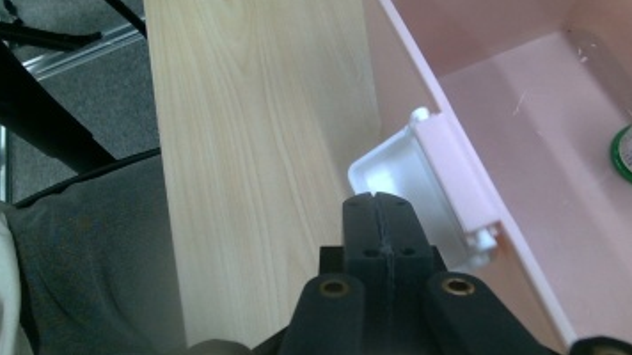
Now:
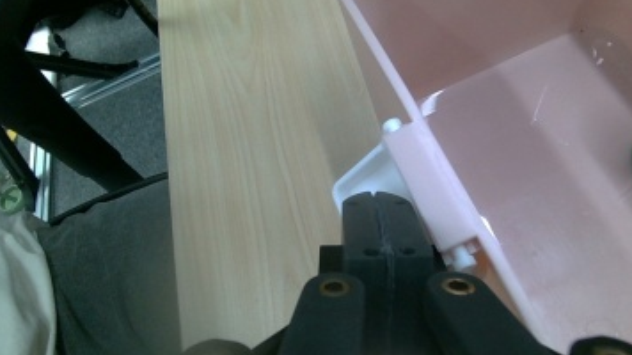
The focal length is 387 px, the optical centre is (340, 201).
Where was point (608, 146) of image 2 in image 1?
[589, 140]
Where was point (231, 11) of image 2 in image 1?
out of view
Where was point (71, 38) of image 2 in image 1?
[24, 4]
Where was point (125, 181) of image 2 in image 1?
[96, 161]
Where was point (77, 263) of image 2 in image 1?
[56, 244]
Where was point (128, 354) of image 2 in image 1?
[114, 336]
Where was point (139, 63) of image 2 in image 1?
[102, 35]
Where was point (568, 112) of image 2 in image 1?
[555, 107]
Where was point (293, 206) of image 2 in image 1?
[292, 189]
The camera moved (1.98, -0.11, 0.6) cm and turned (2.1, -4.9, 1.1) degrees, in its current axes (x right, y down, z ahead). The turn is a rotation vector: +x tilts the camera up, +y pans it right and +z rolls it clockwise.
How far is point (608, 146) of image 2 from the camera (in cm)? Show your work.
Same point in image 1: (589, 140)
Lens distortion: small
With the camera's turn undone = (589, 140) rotated by (-2.1, 4.9, -1.1) degrees = (636, 146)
Shift in x = 636 - 608 = 28 px
Pixels from centre = 636 - 340 = 296 px
Depth = (focal length * move right - pixels from centre * move ahead) / shift = (387 * 1.98 - 296 * 0.6) / 28 = (766.26 - 177.6) / 28 = 588.66 / 28 = 21.0 cm
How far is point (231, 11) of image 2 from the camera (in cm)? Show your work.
Same point in image 1: out of view, so can't triangulate
Depth by eye: about 32.4 cm
